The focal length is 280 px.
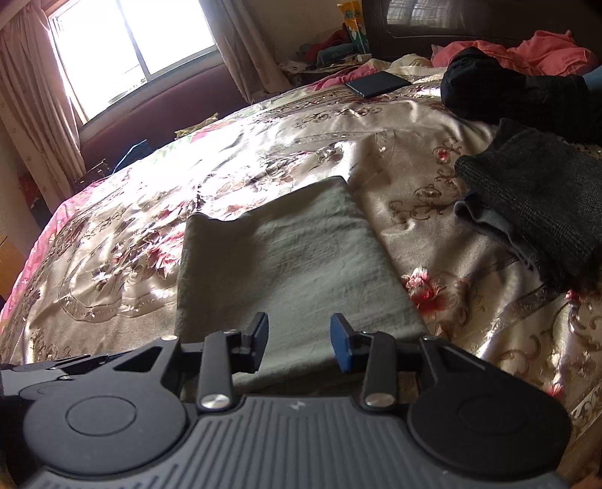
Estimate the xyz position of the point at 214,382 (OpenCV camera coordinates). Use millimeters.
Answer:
(-20, 32, 62)

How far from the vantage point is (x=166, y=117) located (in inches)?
70.92

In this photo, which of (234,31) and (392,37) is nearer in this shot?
(392,37)

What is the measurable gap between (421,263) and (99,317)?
42.2 centimetres

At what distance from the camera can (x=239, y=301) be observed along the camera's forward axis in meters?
0.234

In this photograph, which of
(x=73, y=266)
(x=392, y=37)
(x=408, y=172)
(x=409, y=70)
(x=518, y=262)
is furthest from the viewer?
(x=392, y=37)

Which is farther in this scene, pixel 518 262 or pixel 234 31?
pixel 234 31

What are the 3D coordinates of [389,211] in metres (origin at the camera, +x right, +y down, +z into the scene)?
(0.104, -0.045, 0.303)

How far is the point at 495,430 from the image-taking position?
0.128 feet

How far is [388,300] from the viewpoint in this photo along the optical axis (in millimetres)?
188

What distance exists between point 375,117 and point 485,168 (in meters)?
0.354

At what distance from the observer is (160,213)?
0.518 m

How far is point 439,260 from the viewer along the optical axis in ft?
0.773

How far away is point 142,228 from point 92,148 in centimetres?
196.7

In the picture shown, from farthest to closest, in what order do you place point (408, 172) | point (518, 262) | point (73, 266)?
point (73, 266)
point (408, 172)
point (518, 262)

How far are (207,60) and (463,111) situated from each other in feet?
6.830

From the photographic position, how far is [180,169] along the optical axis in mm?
692

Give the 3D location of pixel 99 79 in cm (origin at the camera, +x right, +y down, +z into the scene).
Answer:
(-173.2, -152.2, 165.5)

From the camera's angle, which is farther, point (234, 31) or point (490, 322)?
point (234, 31)

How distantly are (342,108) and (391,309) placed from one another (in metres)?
0.581

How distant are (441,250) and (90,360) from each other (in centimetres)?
33.3

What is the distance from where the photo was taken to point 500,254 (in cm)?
22.4

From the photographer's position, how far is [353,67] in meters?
1.110
